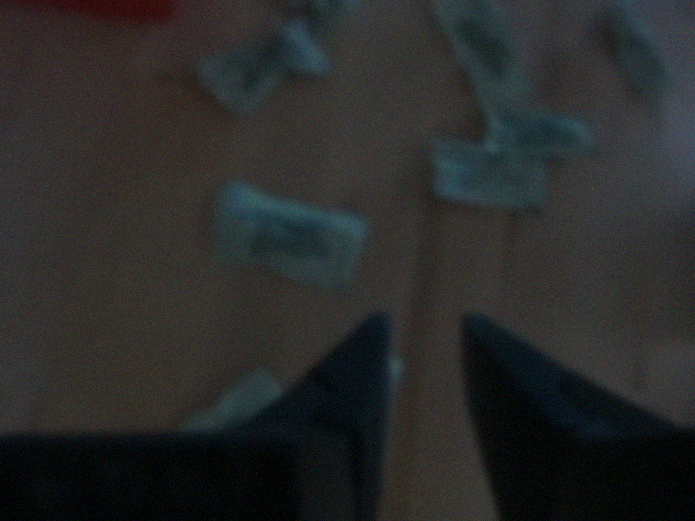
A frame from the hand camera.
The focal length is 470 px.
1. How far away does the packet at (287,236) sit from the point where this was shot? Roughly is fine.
20 centimetres.
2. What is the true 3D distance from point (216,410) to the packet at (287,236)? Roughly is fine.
7 centimetres.
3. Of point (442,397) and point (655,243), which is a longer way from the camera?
Point (655,243).
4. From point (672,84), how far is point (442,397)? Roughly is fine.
22 centimetres.
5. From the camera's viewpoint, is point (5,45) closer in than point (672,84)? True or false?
True.
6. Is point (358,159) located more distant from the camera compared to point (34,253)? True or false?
True.
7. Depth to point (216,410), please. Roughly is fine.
18 centimetres.
